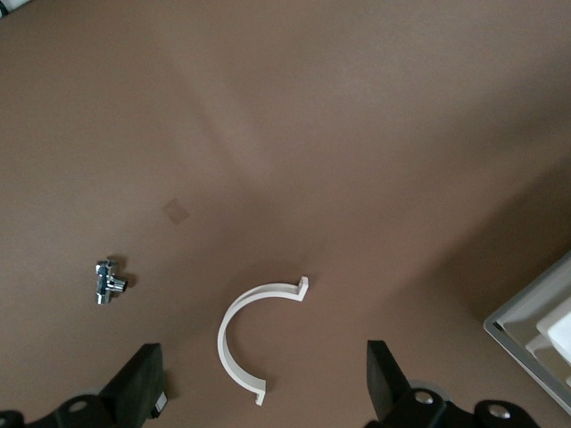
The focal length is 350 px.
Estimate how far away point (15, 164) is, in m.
0.429
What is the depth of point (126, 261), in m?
0.461
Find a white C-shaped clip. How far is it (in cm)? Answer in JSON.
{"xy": [222, 341], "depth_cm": 47.5}
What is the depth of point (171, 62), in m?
0.410
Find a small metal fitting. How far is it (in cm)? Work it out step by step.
Location: (109, 281)
Endpoints: (97, 282), (128, 281)
Apparent size = √((128 - 97)² + (282 - 281)²) = 31 px
True size ≈ 3.8 cm
Depth = focal length × true size / apparent size = 350 × 3.8 / 31 = 42.9 cm
